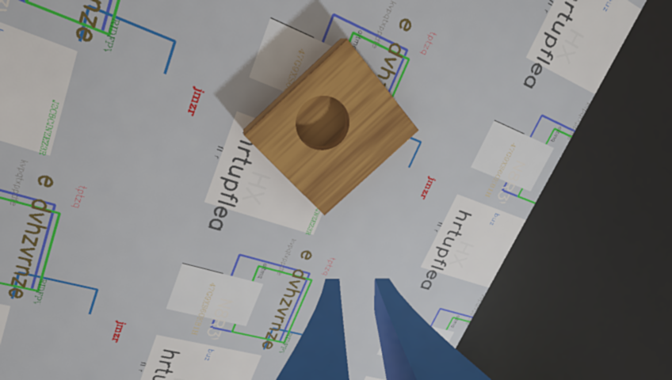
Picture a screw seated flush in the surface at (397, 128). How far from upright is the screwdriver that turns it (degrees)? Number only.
0

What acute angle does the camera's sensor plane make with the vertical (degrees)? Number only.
67

